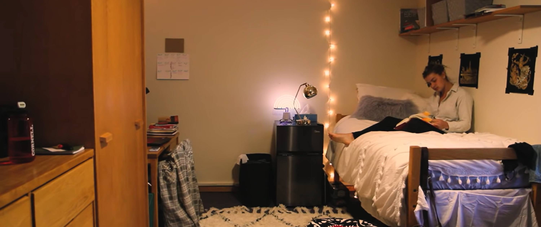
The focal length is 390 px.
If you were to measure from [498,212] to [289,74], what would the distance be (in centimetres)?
229

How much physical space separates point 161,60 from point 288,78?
127 cm

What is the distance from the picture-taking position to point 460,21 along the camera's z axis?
2988mm

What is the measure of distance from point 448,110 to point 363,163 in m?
0.97

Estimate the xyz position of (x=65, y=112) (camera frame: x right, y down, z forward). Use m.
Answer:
(-0.72, 0.00, 1.36)

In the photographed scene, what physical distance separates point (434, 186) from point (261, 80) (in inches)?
85.5

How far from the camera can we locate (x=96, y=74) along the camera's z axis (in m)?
1.41

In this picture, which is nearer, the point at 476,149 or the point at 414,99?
the point at 476,149

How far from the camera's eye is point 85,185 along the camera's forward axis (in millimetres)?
1326

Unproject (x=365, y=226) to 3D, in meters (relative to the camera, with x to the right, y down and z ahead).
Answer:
(0.66, 0.77, 2.67)

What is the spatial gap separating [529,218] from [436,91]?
150 centimetres

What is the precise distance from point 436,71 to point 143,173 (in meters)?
2.47

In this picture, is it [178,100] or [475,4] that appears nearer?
[475,4]

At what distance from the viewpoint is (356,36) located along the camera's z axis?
3.97 metres

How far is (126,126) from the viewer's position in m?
1.83

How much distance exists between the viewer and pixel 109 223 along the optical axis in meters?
1.57

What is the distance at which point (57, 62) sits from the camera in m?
1.35

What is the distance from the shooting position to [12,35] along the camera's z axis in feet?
4.23

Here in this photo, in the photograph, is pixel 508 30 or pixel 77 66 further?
pixel 508 30

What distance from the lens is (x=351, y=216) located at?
10.4ft

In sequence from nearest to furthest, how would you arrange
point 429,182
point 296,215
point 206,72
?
point 429,182 → point 296,215 → point 206,72

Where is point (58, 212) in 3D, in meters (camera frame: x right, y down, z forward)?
(-0.62, 0.29, 1.14)

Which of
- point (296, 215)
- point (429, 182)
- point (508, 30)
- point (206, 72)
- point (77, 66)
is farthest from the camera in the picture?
point (206, 72)
